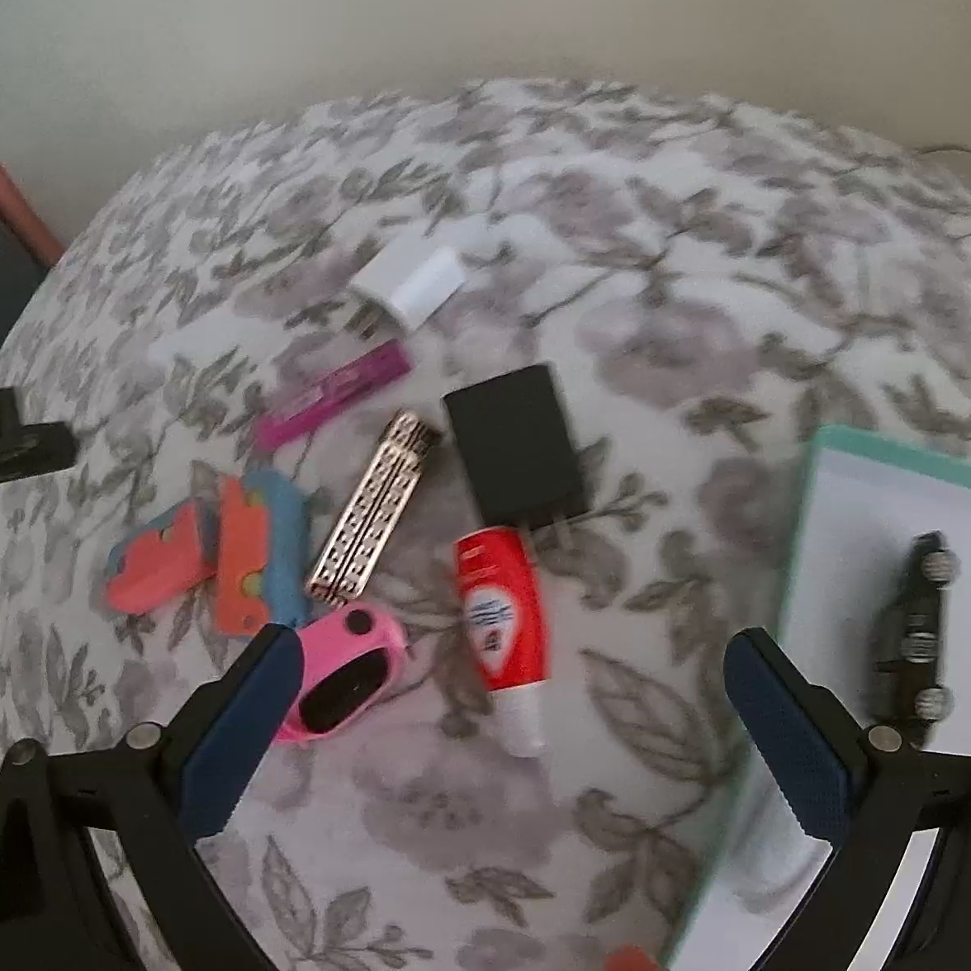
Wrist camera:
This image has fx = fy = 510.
Using only one horizontal arrow key, which one, left or right, walks a crosshair from the magenta tube at column 336, row 394 onto the dark toy car? Format: JSON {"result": "right"}
Comparing closeness to the camera, which of these claims is accurate: the dark toy car is nearer or the white charger at column 419, row 286 is nearer? Format: JSON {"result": "the dark toy car is nearer"}
Suppose a radar at the camera lens pinged once. Would the echo off the dark toy car arrive before the echo off the magenta tube at column 336, row 394? Format: JSON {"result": "yes"}
Which should a helper touch first if told to work through the objects from left to right in this photo, the dark toy car or the black charger at column 518, row 460? Format: JSON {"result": "the black charger"}
Suppose a sheet of paper hides the photo's right half. Would most of the magenta tube at column 336, row 394 be hidden? Format: JSON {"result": "no"}
